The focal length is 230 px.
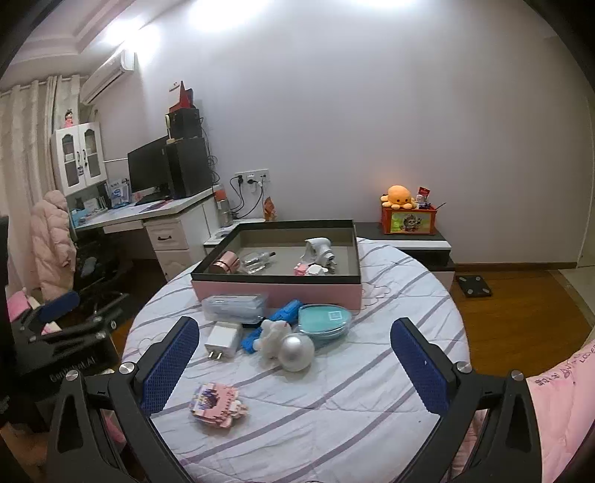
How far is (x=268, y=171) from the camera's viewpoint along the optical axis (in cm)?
146.1

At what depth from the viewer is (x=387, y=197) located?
4.096 ft

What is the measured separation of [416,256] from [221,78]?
1.706 metres

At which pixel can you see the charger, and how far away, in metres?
(222, 339), 0.278 metres

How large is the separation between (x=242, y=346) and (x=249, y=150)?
1.419 metres

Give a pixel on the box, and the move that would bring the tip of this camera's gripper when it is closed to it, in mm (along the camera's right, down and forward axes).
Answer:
(277, 293), offset (-25, 22, 214)

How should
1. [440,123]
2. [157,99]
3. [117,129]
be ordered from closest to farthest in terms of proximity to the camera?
[440,123] → [157,99] → [117,129]

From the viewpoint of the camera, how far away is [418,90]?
1004 millimetres

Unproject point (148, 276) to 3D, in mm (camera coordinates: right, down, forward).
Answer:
(-1429, 210, 1930)

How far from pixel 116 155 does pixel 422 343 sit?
2570mm

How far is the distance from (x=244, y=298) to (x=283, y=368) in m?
0.110

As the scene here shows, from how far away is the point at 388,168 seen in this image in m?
1.295

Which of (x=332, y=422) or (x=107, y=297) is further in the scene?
(x=107, y=297)

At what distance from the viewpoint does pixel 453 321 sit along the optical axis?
0.872 feet

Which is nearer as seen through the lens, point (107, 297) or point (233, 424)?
point (233, 424)

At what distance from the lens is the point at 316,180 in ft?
4.698

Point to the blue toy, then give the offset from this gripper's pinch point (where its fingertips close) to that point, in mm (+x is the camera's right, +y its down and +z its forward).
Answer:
[287, 312], offset (-9, 42, 180)

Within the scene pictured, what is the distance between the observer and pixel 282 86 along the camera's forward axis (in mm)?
1170

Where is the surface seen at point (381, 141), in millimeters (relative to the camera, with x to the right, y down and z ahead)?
(548, -705, 1230)

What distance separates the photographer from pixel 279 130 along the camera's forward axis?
1319 millimetres
